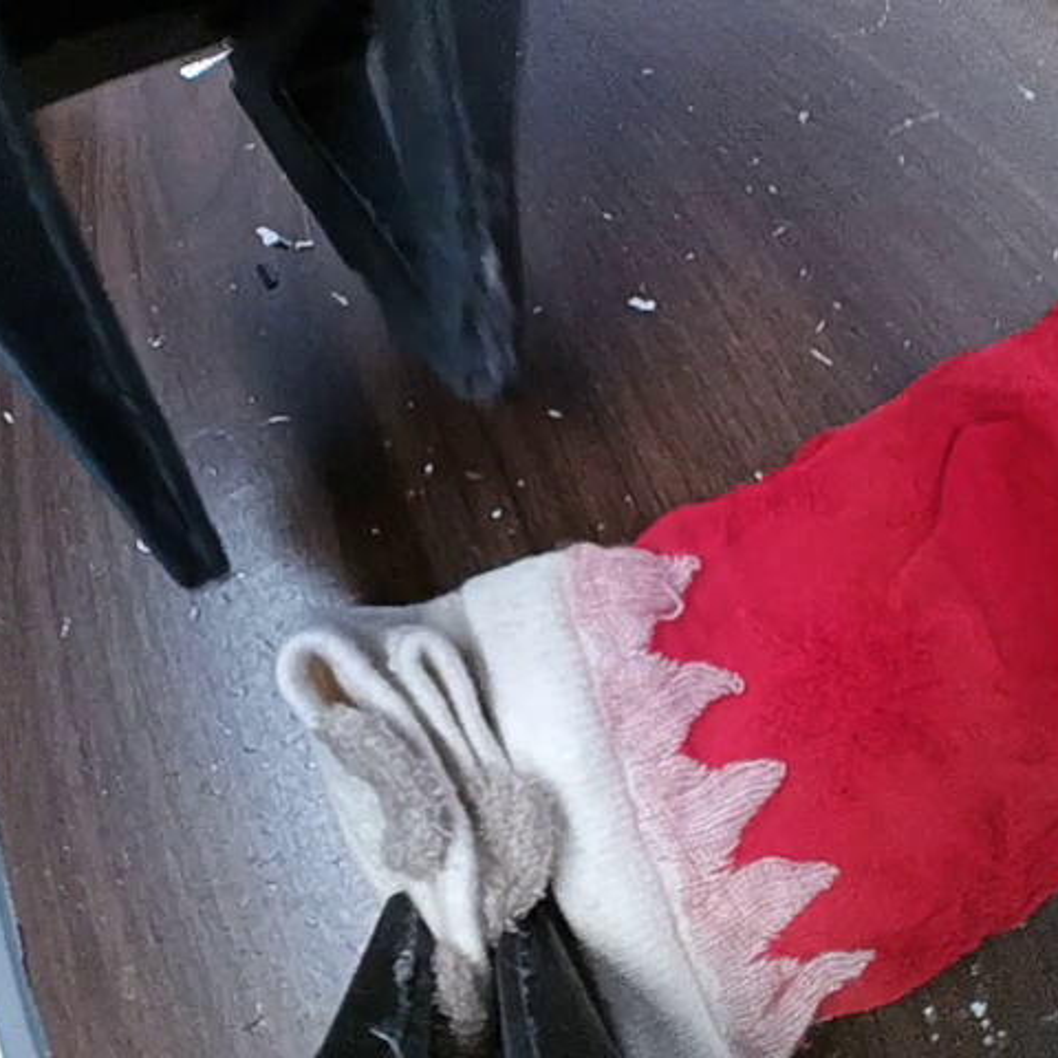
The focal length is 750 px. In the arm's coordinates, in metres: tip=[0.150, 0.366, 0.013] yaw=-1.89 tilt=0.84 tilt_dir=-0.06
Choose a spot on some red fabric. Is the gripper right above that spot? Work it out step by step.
Red fabric: pixel (926, 596)
Going straight down, the gripper lands at: (466, 926)
Offset right in the picture ~ 0.068 m
Offset up in the picture ~ 0.039 m
Picture right, in the arm's axes = (cos(yaw), sin(yaw)) = (cos(-1.89), sin(-1.89)) = (-0.314, -0.949)
Picture up, in the arm's axes = (-sin(yaw), cos(yaw)) = (0.949, -0.314)
Move = offset right * picture right + offset up * picture up = 0.068 * (-0.314, -0.949) + 0.039 * (0.949, -0.314) = (0.016, -0.077) m
Target = tip + move = (0.150, 0.366) + (0.016, -0.077) = (0.166, 0.289) m
Distance to move = sqrt(0.016**2 + (-0.077)**2) = 0.079 m
Lined up (within 0.02 m)? 0.079 >= 0.02, so no
